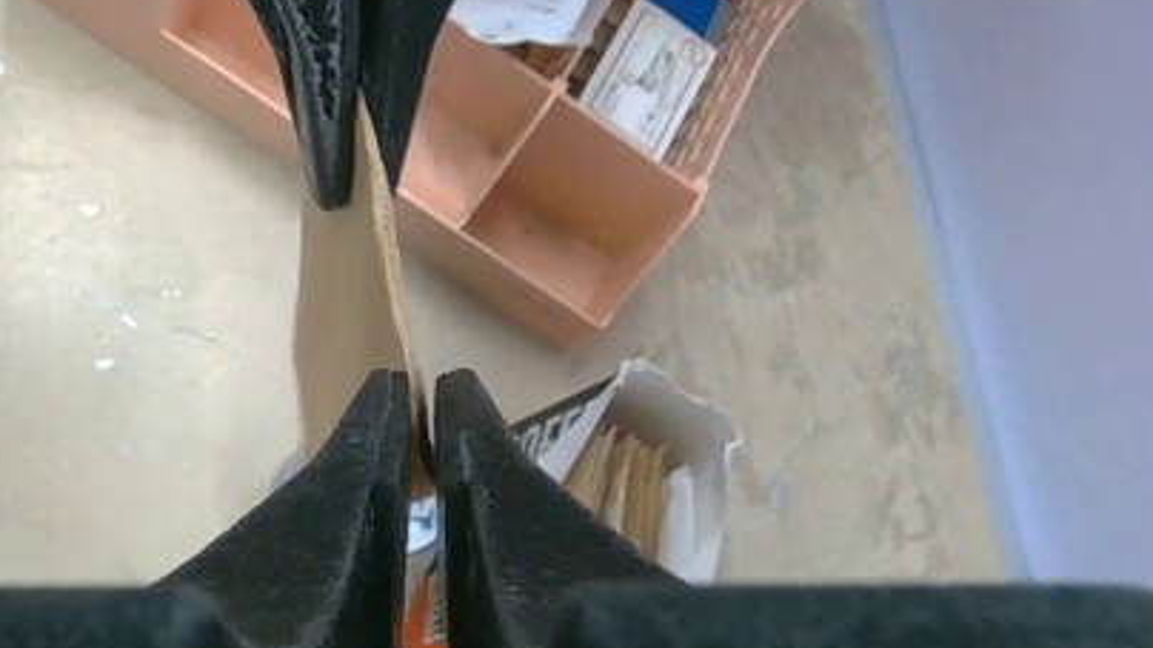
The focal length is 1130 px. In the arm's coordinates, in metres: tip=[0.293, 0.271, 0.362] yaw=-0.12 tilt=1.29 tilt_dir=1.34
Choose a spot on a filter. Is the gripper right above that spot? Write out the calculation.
Filter: at (346, 321)
Spot straight below the gripper: (138, 606)
Offset right in the image ≈ -0.005 m, ignoring height (the point only appears right of the landing spot because of the viewpoint)
Offset up in the image ≈ 0.017 m
Image right, in the arm's axes = (cos(yaw), sin(yaw)) = (cos(-0.12), sin(-0.12)) = (0.993, -0.120)
Image up, in the arm's axes = (-sin(yaw), cos(yaw)) = (0.120, 0.993)
Move = offset right × image right + offset up × image up = -0.005 × (0.993, -0.120) + 0.017 × (0.120, 0.993) = (-0.003, 0.017) m
New position = tip + move = (0.293, 0.271) + (-0.003, 0.017) = (0.290, 0.288) m
Length of the move = √((-0.003)² + 0.017²) = 0.017 m
Lined up (within 0.02 m)? 0.017 < 0.02, so yes
